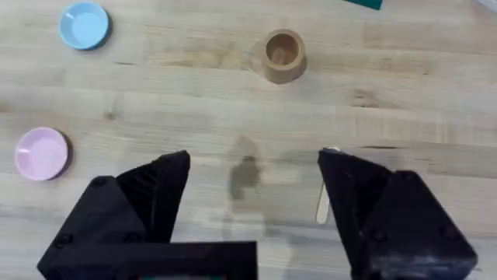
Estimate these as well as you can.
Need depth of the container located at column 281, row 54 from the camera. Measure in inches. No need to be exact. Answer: 17 inches
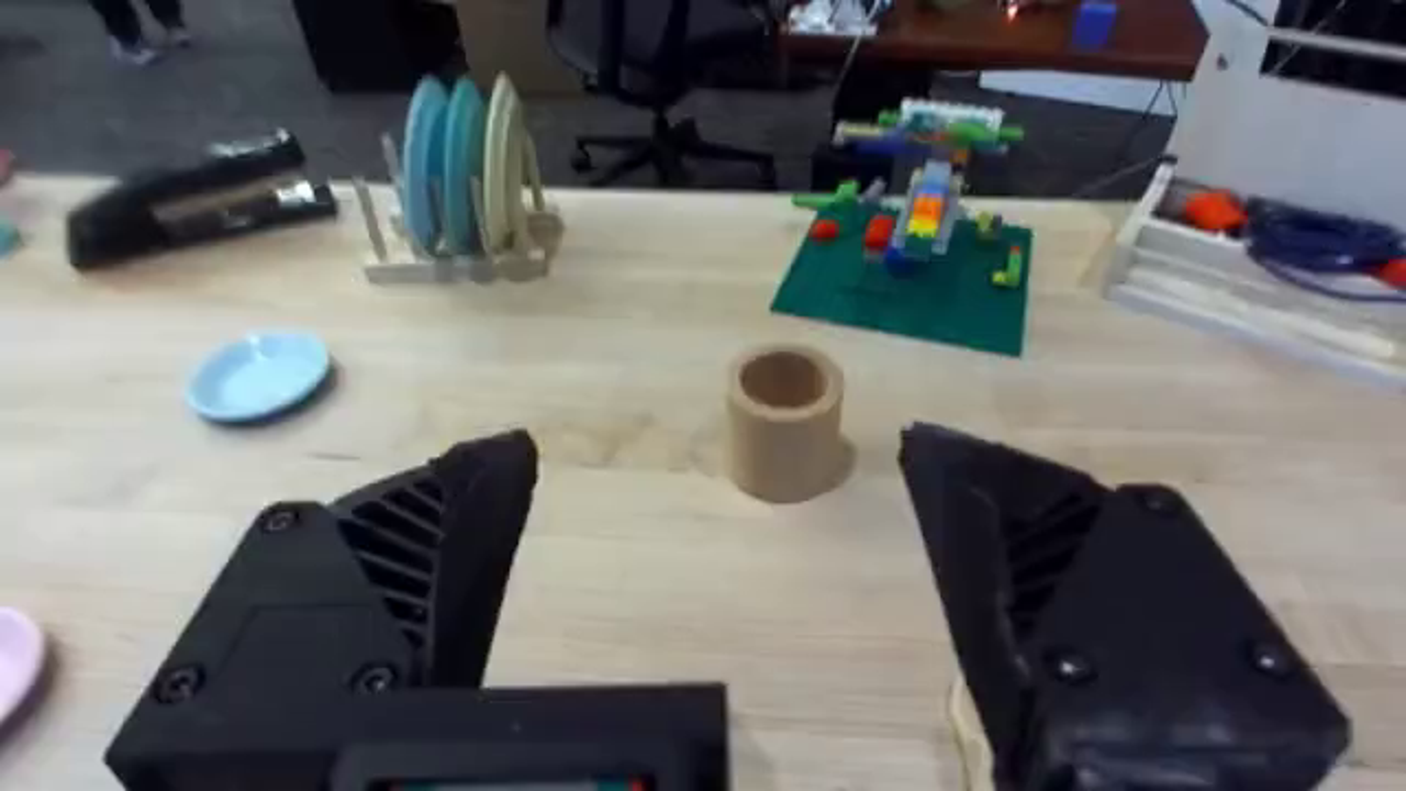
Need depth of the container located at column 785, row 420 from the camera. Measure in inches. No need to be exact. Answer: 15 inches
